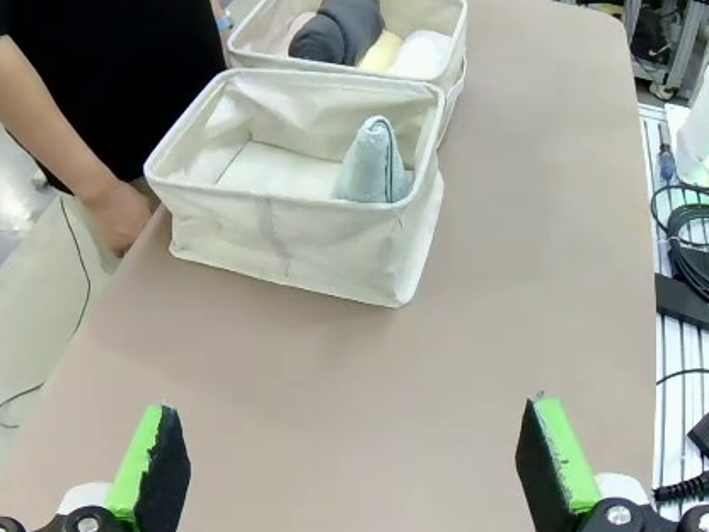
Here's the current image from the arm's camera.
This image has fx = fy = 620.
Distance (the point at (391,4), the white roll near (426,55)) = 14 cm
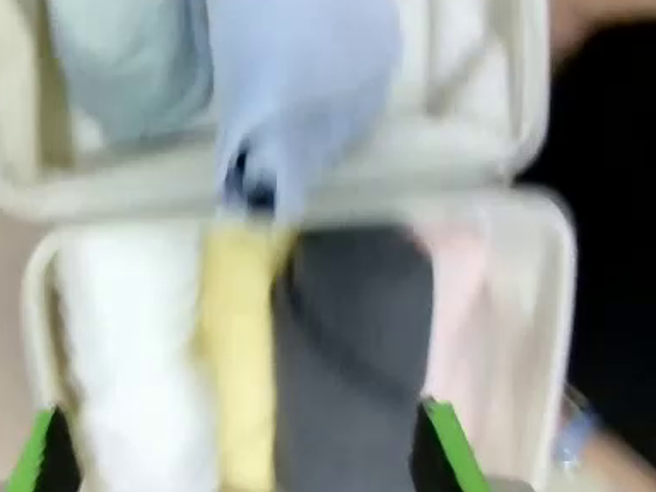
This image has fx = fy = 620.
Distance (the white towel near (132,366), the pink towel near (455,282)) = 19 cm
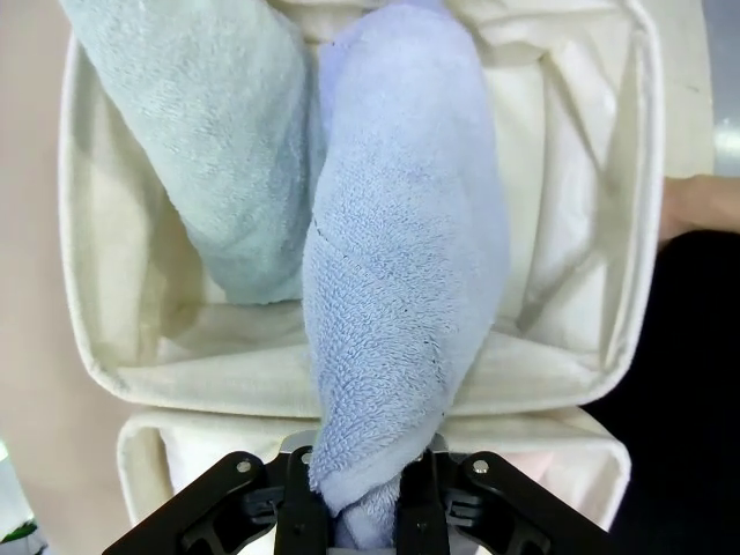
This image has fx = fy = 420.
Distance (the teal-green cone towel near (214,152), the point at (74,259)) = 8 cm
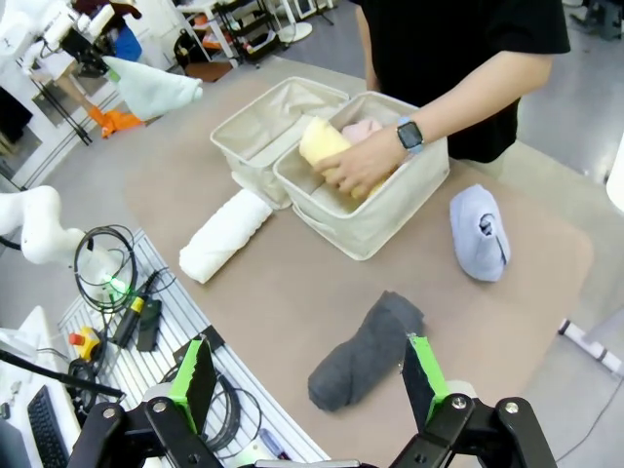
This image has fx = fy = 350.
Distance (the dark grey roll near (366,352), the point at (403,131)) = 34 cm
